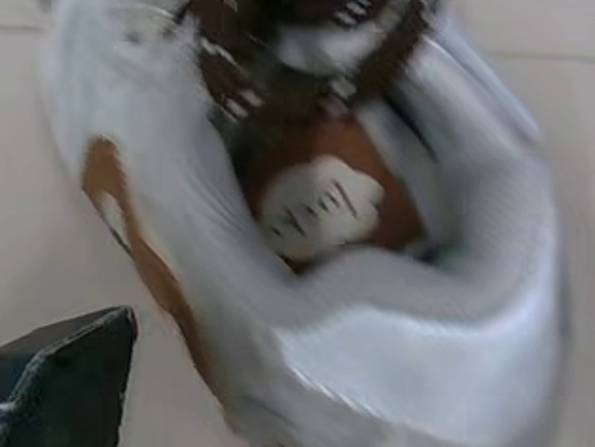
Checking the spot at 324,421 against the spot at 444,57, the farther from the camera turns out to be the spot at 444,57.
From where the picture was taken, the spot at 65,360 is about 8 cm away.
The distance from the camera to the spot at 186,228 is 11 cm.
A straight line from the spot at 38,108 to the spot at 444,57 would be 11 cm long.
